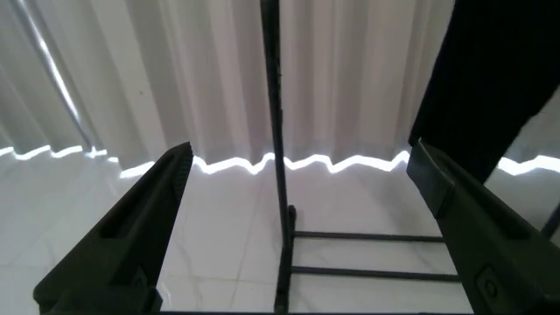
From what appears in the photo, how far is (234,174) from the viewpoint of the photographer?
1.257 metres

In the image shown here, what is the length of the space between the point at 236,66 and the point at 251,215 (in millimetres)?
589

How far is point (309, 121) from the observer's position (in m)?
1.251

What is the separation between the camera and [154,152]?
1430 mm

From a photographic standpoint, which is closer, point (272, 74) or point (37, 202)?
point (272, 74)

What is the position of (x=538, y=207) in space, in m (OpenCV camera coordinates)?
(0.937, 0.175, 1.008)

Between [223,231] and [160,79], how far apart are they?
682 mm

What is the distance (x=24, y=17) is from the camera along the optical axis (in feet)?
3.554

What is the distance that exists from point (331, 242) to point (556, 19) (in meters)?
0.794

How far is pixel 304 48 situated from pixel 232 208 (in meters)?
0.672

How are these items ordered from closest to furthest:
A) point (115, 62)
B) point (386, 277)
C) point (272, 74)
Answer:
point (272, 74), point (386, 277), point (115, 62)

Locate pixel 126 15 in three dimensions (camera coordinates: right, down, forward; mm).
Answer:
(-558, -530, 1033)

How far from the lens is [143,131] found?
4.459 ft

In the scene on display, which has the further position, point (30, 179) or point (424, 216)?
point (30, 179)

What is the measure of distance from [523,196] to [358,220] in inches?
24.75

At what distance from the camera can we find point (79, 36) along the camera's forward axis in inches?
43.29

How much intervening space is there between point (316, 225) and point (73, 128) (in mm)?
1283

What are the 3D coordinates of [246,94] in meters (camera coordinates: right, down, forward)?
(-0.131, -0.271, 1.186)

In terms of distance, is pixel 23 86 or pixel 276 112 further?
pixel 23 86

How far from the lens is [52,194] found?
1248 millimetres

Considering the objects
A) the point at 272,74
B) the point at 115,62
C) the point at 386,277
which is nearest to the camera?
the point at 272,74

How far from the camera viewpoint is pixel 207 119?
1.296 metres

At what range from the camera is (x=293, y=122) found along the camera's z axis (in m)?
1.266
